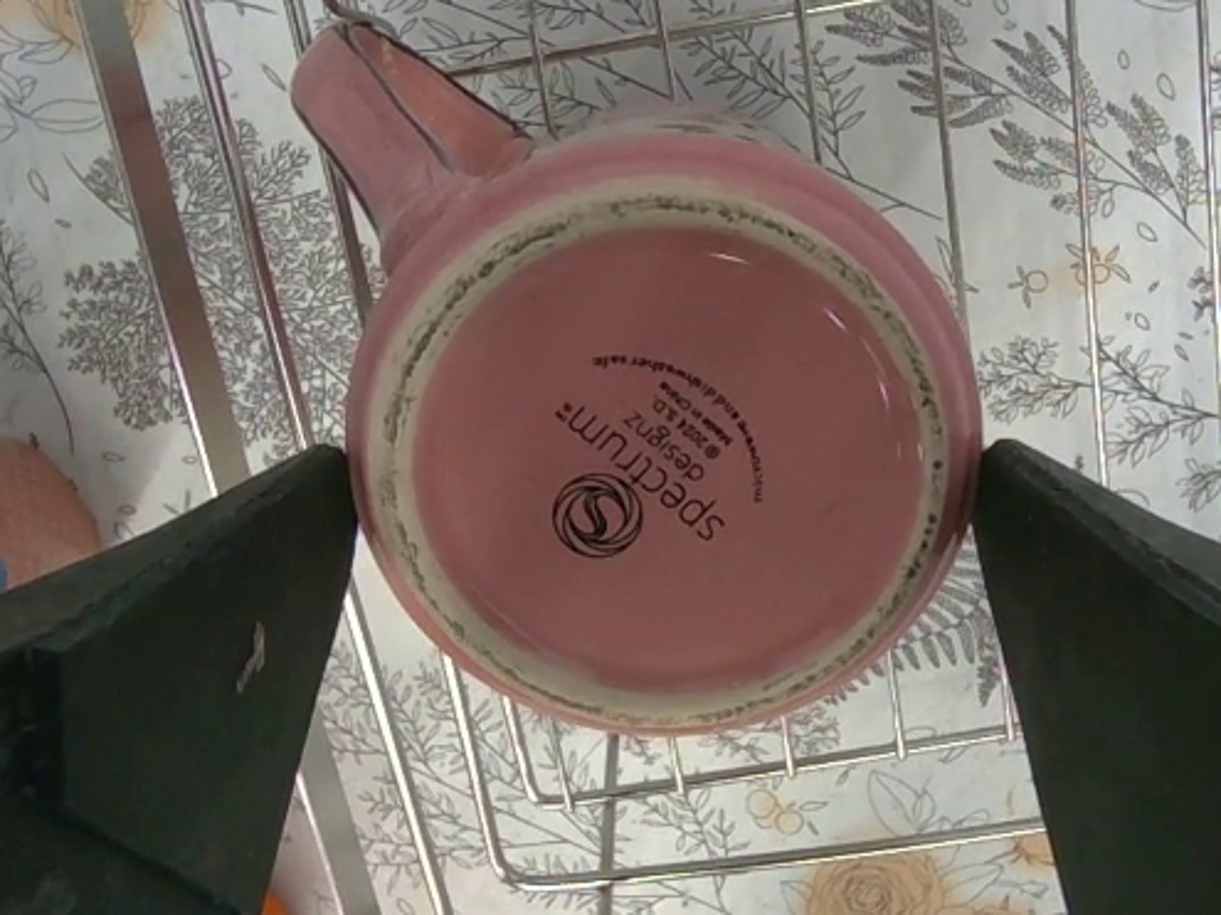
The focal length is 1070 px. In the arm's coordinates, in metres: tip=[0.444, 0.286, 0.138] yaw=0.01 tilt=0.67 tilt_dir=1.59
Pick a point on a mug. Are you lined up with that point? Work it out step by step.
Mug: at (662, 390)
Where the gripper would land, going straight down: (663, 466)
Offset right in the image ≈ 0.000 m
Offset up in the image ≈ 0.014 m
Image right, in the arm's axes = (cos(yaw), sin(yaw)) = (cos(0.01), sin(0.01)) = (1.000, 0.010)
Image up, in the arm's axes = (-sin(yaw), cos(yaw)) = (-0.010, 1.000)
Move = offset right · image right + offset up · image up = 0.000 · (1.000, 0.010) + 0.014 · (-0.010, 1.000) = (0.000, 0.014) m
New position = tip + move = (0.444, 0.286) + (0.000, 0.014) = (0.444, 0.300) m
Distance to move = √(0.000² + 0.014²) = 0.014 m
Lined up (within 0.02 m)? 0.014 < 0.02, so yes
